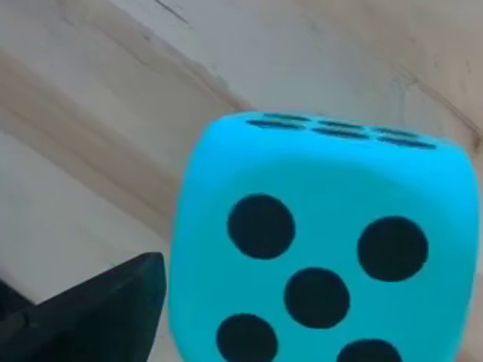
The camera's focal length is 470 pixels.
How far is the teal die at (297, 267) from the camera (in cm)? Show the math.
Real size ~ 7.4 cm
Opposite edges: (173, 249), (468, 294)
Size in the image = sqrt((468 - 173)**2 + (294 - 249)**2) = 298 px
Distance = focal length * real size / size in the image = 470 * 7.4 / 298 = 11.7 cm
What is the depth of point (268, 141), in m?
0.11
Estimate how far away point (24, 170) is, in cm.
21.1
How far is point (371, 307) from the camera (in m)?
0.12
